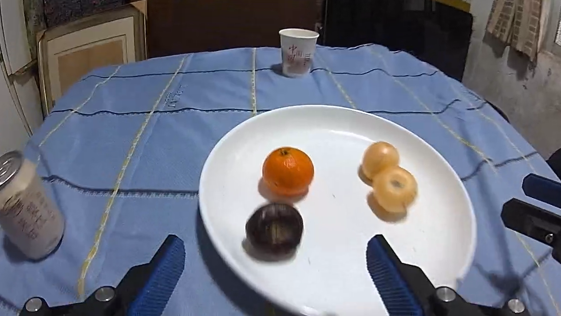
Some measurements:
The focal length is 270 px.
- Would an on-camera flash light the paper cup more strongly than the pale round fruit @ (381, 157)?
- no
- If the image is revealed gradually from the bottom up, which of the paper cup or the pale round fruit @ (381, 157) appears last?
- the paper cup
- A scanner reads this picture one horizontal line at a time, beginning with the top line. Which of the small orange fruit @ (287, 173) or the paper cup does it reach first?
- the paper cup
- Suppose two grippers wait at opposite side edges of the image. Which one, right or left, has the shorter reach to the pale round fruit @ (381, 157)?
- right
